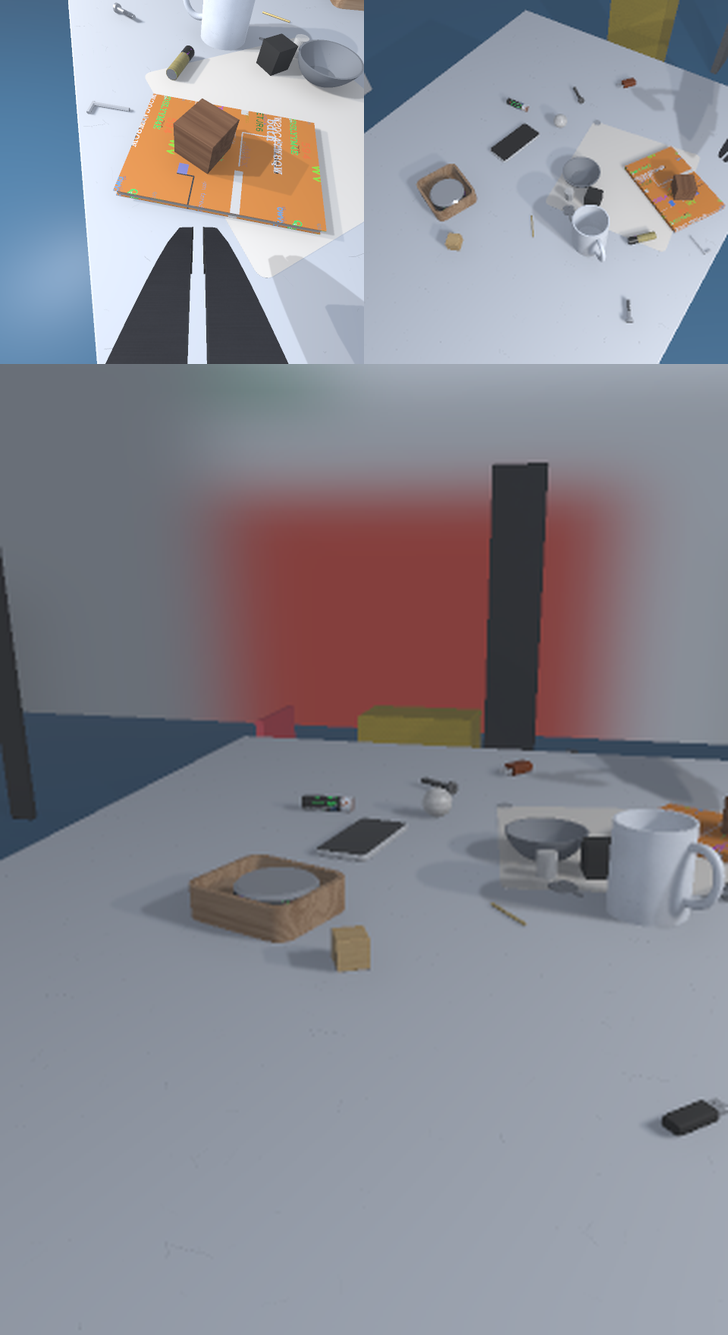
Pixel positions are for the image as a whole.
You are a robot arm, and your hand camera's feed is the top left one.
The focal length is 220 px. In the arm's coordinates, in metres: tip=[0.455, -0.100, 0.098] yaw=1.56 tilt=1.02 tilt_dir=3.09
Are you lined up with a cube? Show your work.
Cube: pixel (204, 134)
Spot straight below the gripper: (193, 249)
Gap right in the picture ≈ 0.006 m
Gap up in the picture ≈ 0.092 m
Picture right, in the arm's axes = (cos(yaw), sin(yaw)) = (cos(1.56), sin(1.56)) = (0.011, 1.000)
Picture up, in the arm's axes = (-sin(yaw), cos(yaw)) = (-1.000, 0.011)
Move = gap right × picture right + gap up × picture up = 0.006 × (0.011, 1.000) + 0.092 × (-1.000, 0.011) = (-0.092, 0.007) m
New position = tip + move = (0.455, -0.100) + (-0.092, 0.007) = (0.363, -0.093) m
Distance to move = √((-0.092)² + 0.007²) = 0.092 m
Lined up (within 0.02 m)? 0.092 ≥ 0.02, so no
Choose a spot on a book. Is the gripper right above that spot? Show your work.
Book: pixel (241, 179)
Spot straight below the gripper: (193, 249)
Gap right in the picture ≈ 0.051 m
Gap up in the picture ≈ 0.073 m
Picture right, in the arm's axes = (cos(yaw), sin(yaw)) = (cos(1.56), sin(1.56)) = (0.011, 1.000)
Picture up, in the arm's axes = (-sin(yaw), cos(yaw)) = (-1.000, 0.011)
Move = gap right × picture right + gap up × picture up = 0.051 × (0.011, 1.000) + 0.073 × (-1.000, 0.011) = (-0.072, 0.052) m
New position = tip + move = (0.455, -0.100) + (-0.072, 0.052) = (0.383, -0.048) m
Distance to move = √((-0.072)² + 0.052²) = 0.089 m
Lined up (within 0.02 m)? 0.089 ≥ 0.02, so no
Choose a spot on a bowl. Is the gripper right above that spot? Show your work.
Bowl: pixel (328, 63)
Spot straight below the gripper: (193, 249)
Gap right in the picture ≈ 0.218 m
Gap up in the picture ≈ 0.299 m
Picture right, in the arm's axes = (cos(yaw), sin(yaw)) = (cos(1.56), sin(1.56)) = (0.011, 1.000)
Picture up, in the arm's axes = (-sin(yaw), cos(yaw)) = (-1.000, 0.011)
Move = gap right × picture right + gap up × picture up = 0.218 × (0.011, 1.000) + 0.299 × (-1.000, 0.011) = (-0.297, 0.221) m
New position = tip + move = (0.455, -0.100) + (-0.297, 0.221) = (0.158, 0.121) m
Distance to move = √((-0.297)² + 0.221²) = 0.370 m
Lined up (within 0.02 m)? 0.370 ≥ 0.02, so no
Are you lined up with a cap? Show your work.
Cap: pixel (299, 41)
Spot straight below the gripper: (193, 249)
Gap right in the picture ≈ 0.166 m
Gap up in the picture ≈ 0.324 m
Picture right, in the arm's axes = (cos(yaw), sin(yaw)) = (cos(1.56), sin(1.56)) = (0.011, 1.000)
Picture up, in the arm's axes = (-sin(yaw), cos(yaw)) = (-1.000, 0.011)
Move = gap right × picture right + gap up × picture up = 0.166 × (0.011, 1.000) + 0.324 × (-1.000, 0.011) = (-0.322, 0.170) m
New position = tip + move = (0.455, -0.100) + (-0.322, 0.170) = (0.133, 0.070) m
Distance to move = √((-0.322)² + 0.170²) = 0.364 m
Lined up (within 0.02 m)? 0.364 ≥ 0.02, so no
